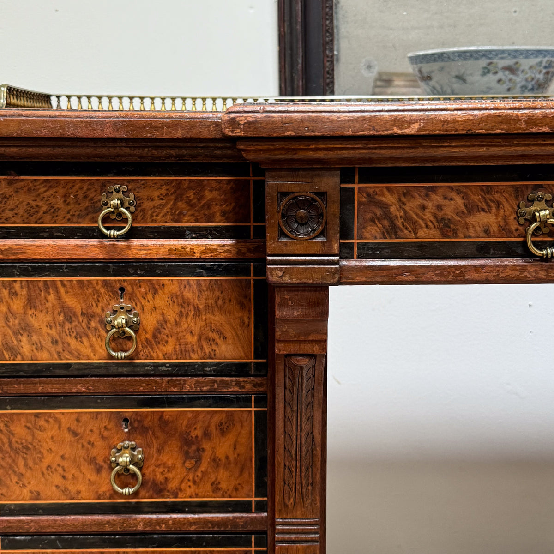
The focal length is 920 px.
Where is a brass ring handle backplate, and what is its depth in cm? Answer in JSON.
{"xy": [126, 465], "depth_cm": 118.7}
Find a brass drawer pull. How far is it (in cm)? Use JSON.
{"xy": [122, 328], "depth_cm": 116.7}
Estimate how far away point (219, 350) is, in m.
1.19
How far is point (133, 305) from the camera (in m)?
1.18
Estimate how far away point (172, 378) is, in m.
1.19
